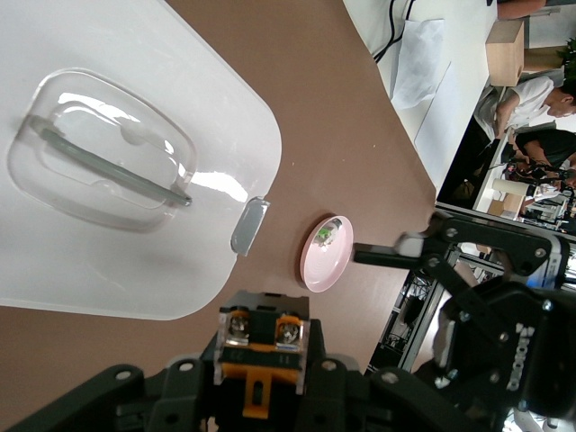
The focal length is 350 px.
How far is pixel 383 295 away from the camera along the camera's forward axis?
3.902 feet

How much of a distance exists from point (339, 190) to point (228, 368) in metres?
0.681

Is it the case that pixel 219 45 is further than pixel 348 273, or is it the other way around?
pixel 348 273

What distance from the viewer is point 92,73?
22.6 centimetres

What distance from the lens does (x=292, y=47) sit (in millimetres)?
551

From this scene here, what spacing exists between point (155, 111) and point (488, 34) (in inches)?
55.00

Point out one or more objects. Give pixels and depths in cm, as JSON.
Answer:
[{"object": "switch", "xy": [261, 346], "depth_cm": 11.4}, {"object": "white box lid", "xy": [206, 117], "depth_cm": 29.9}]

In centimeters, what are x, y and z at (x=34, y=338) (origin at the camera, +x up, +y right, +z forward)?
(-13.4, -28.7, 38.8)

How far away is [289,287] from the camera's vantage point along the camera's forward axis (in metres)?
0.733

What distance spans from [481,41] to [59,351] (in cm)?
145.3

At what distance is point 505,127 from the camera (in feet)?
6.754

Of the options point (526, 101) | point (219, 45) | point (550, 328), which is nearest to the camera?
point (550, 328)

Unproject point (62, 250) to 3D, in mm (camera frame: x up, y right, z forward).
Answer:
(-21, -159, 241)

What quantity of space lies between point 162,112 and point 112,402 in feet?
0.729

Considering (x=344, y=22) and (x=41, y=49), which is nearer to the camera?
(x=41, y=49)

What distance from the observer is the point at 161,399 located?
0.094 metres

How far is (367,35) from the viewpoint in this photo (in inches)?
27.17

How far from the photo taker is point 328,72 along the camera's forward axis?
0.632m
